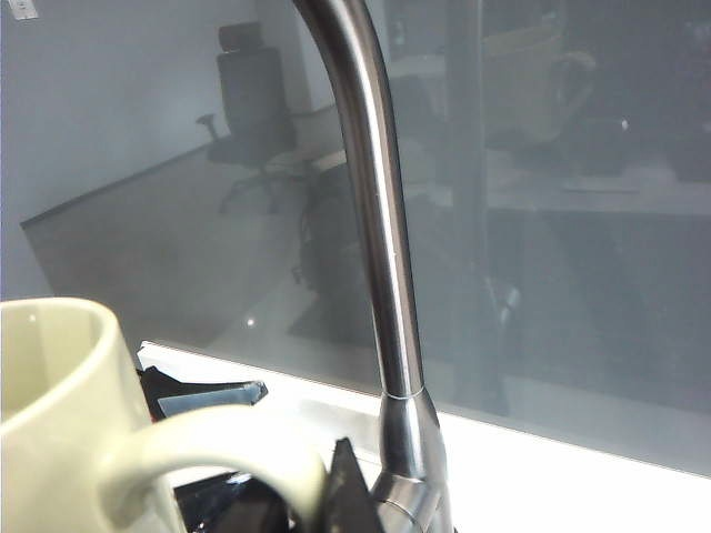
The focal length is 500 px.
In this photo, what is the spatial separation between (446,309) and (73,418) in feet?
0.917

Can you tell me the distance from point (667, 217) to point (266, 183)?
0.798 feet

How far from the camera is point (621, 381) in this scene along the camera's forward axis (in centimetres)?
31.0

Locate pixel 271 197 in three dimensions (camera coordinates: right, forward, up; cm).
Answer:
(-6.4, 35.7, 4.8)

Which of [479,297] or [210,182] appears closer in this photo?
[479,297]

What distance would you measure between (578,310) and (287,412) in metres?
0.249

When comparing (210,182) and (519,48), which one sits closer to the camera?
(519,48)

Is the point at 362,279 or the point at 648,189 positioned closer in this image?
the point at 648,189

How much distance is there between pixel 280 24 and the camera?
11.65 inches

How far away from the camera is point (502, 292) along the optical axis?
0.314 metres

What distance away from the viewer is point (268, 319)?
415mm

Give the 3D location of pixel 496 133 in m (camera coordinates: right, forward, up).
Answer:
(0.072, 0.272, 0.070)

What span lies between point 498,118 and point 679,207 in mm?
99

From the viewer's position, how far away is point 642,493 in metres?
0.318

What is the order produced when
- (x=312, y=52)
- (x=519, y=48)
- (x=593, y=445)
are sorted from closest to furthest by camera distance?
(x=519, y=48)
(x=312, y=52)
(x=593, y=445)

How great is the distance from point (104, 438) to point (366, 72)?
0.177 m

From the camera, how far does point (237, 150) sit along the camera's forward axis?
35.1 centimetres

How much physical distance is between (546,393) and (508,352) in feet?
0.126

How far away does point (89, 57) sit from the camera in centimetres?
37.5

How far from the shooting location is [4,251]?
1.791 ft

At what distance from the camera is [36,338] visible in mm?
110

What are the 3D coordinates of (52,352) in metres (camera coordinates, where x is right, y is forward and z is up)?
(-0.067, 0.110, -0.019)

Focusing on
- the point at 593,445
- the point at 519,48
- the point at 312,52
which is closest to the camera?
the point at 519,48
